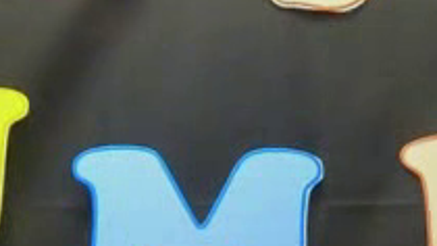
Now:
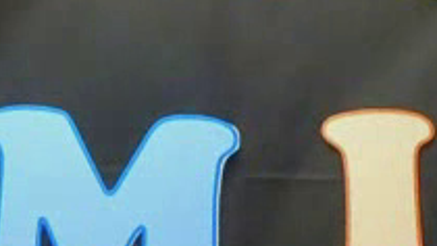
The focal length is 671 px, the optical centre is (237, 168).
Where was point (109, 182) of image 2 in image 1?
[200, 216]
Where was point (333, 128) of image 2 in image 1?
[412, 154]
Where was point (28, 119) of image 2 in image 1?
[118, 158]
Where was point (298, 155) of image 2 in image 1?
[380, 182]
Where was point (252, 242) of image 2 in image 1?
out of view
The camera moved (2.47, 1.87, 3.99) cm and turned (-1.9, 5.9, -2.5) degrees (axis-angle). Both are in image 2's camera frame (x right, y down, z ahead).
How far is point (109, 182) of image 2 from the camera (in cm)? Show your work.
In image 1: (200, 216)
Lens distortion: too large to triangulate
Depth ~ 93.0 cm
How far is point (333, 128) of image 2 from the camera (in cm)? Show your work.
In image 1: (412, 154)
Lens distortion: too large to triangulate
Depth ~ 99.3 cm
